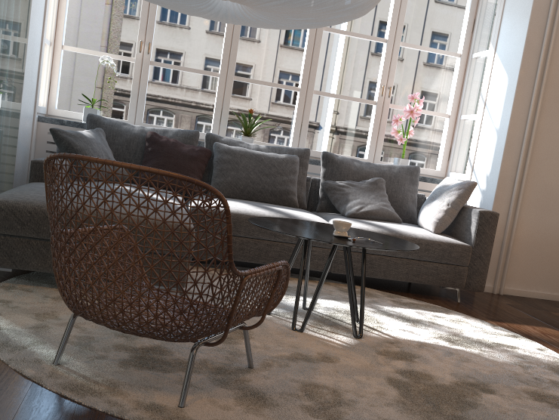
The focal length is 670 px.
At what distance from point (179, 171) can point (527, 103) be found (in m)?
2.66

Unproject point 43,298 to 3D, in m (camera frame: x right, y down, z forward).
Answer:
(-1.07, 0.40, 3.01)

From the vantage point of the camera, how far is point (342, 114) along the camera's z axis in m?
55.6

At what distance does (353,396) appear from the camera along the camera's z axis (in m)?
2.34

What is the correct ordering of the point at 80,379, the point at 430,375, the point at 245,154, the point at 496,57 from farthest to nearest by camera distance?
the point at 496,57, the point at 245,154, the point at 430,375, the point at 80,379

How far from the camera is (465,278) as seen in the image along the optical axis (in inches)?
178

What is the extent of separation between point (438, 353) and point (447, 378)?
1.19ft

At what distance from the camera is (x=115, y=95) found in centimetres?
6081

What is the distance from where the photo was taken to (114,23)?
59405 millimetres

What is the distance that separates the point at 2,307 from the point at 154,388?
3.24 ft

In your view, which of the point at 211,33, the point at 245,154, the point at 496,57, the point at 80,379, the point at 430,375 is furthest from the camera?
the point at 211,33

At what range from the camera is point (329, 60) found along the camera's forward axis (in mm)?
57975

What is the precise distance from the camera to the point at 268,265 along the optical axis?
2.18 metres

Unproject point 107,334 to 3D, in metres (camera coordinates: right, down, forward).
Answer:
(-0.68, 0.49, 2.61)

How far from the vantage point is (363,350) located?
2.93m

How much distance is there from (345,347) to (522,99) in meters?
2.99

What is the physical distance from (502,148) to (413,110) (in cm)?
86

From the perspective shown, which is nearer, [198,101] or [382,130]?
[382,130]

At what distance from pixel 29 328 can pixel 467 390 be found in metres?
1.71

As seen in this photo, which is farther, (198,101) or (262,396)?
(198,101)

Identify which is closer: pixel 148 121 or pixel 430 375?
pixel 430 375

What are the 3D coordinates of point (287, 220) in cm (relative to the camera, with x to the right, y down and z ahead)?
(4, 5, 352)

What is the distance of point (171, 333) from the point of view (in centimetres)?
197
